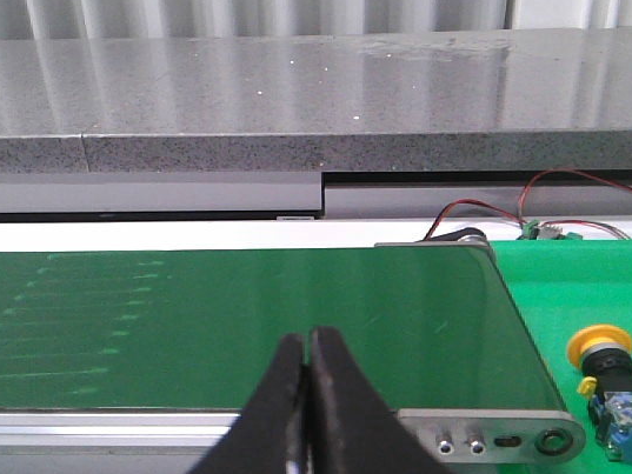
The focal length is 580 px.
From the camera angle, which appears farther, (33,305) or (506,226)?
(506,226)

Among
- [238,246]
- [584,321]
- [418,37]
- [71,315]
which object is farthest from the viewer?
[418,37]

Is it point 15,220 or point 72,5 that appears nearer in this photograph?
point 15,220

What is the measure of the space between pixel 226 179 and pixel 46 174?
176 mm

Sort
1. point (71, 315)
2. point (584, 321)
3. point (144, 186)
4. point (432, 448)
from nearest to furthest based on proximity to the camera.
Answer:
point (432, 448), point (71, 315), point (584, 321), point (144, 186)

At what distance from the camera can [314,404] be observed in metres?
0.092

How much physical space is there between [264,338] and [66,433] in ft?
0.338

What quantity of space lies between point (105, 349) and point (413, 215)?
365 mm

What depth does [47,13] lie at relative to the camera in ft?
3.337

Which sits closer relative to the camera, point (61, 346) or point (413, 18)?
point (61, 346)

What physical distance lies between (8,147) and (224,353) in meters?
0.373

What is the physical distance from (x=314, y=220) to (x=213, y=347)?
303mm

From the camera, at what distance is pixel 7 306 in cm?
34.4

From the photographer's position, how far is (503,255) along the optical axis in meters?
0.466

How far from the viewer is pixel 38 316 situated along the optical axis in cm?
33.4

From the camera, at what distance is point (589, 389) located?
0.340m

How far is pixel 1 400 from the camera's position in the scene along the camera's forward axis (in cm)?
27.6

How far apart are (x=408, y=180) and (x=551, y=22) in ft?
1.873

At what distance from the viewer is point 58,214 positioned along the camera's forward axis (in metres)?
0.598

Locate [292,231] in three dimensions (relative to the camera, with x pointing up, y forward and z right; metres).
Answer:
(0.006, 0.565, -0.023)

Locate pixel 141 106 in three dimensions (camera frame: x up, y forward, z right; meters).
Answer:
(0.143, 0.627, -0.190)

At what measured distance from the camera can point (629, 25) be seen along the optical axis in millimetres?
972

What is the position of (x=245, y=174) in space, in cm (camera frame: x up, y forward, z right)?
(6.2, 56.8, -7.0)
